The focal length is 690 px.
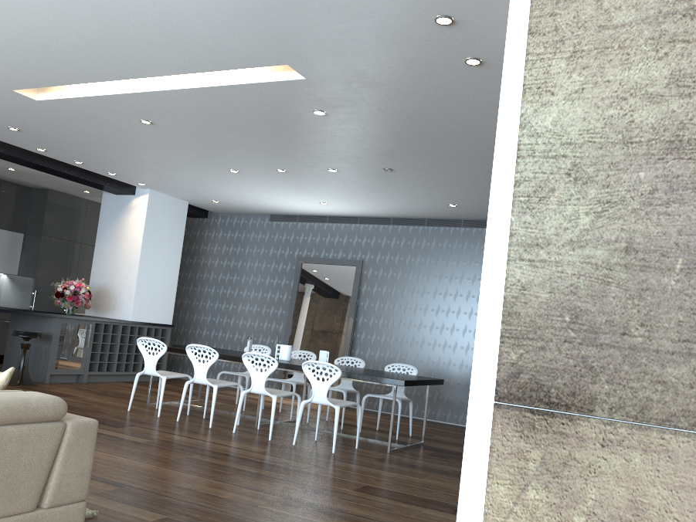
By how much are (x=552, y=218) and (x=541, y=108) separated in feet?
0.88

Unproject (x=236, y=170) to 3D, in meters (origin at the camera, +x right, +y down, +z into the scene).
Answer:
(-1.40, -1.14, 8.62)

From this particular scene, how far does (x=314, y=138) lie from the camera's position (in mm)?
6802

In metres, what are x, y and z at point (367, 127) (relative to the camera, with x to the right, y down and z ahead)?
(0.18, -1.21, 6.26)

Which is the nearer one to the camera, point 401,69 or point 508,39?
point 508,39

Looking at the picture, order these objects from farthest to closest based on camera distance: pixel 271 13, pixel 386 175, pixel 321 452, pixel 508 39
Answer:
pixel 386 175 > pixel 321 452 > pixel 271 13 > pixel 508 39

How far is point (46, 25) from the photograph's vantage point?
187 inches

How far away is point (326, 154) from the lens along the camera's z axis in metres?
7.34

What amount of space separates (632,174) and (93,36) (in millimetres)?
4355

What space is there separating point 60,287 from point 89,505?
6.58 meters

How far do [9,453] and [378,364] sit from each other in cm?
793

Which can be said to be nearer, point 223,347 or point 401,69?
point 401,69

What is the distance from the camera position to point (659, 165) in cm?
149

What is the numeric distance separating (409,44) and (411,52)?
13 centimetres

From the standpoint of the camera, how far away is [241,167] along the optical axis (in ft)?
27.8

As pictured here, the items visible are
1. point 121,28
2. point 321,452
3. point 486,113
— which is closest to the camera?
point 121,28

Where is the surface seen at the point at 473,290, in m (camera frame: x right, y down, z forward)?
(1.83, 0.43, 9.97)

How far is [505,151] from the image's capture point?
8.19 ft

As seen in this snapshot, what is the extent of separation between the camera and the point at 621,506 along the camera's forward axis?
4.69 ft

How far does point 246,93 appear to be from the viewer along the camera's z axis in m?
5.68

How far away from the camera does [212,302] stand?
39.5 ft

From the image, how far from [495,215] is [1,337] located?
10.6 meters

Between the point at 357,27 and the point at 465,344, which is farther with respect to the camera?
the point at 465,344
